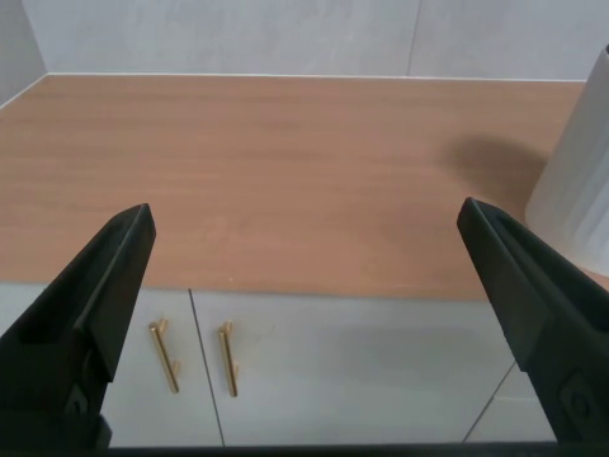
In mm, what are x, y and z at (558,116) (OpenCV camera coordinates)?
(465, -206, 775)

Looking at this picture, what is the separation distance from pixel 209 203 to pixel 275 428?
0.43m

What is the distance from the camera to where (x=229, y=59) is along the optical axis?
87.4 centimetres

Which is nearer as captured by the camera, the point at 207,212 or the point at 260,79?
the point at 207,212

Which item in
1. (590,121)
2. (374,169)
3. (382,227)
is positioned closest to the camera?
(590,121)

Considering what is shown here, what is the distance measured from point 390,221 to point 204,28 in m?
0.60

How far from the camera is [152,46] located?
2.802ft

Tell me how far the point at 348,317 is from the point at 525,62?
2.416 feet

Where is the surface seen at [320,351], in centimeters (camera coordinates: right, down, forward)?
(1.9, 15.6, 52.2)

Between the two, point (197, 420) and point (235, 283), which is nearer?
point (235, 283)

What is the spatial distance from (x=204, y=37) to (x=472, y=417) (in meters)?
0.86

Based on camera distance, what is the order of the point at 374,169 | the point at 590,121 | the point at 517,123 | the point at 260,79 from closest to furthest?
1. the point at 590,121
2. the point at 374,169
3. the point at 517,123
4. the point at 260,79

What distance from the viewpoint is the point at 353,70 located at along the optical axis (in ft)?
2.94

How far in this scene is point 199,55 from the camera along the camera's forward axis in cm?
86.7

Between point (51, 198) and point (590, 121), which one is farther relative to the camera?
point (51, 198)

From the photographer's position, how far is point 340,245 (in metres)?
0.47

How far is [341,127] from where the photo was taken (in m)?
0.72

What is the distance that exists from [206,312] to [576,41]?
90.6 centimetres

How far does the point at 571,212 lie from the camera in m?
0.44

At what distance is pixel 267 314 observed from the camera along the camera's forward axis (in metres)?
0.47

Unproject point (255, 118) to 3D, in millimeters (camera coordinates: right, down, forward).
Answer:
(-89, -197, 732)

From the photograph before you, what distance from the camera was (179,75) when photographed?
0.90 metres

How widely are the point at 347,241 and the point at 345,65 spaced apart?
55.0cm
